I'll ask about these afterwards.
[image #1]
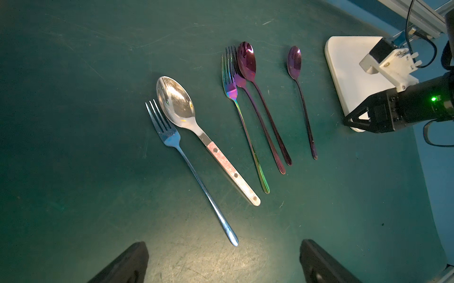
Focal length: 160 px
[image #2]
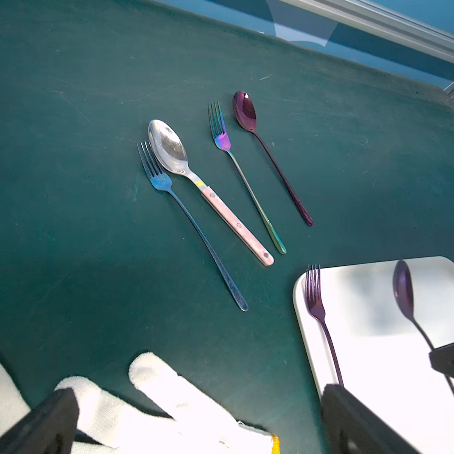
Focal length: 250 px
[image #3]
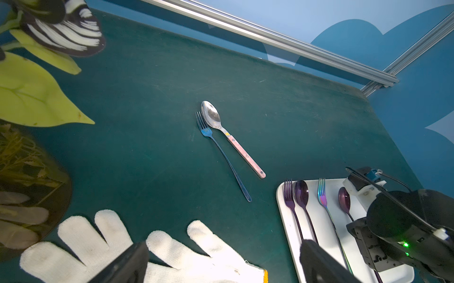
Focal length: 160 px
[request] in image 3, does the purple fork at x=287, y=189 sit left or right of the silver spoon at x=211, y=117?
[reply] right
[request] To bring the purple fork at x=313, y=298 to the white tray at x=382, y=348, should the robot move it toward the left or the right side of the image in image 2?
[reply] right
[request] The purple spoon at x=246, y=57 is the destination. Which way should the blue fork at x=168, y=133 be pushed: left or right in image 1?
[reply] right
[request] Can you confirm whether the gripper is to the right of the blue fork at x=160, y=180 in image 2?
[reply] Yes.
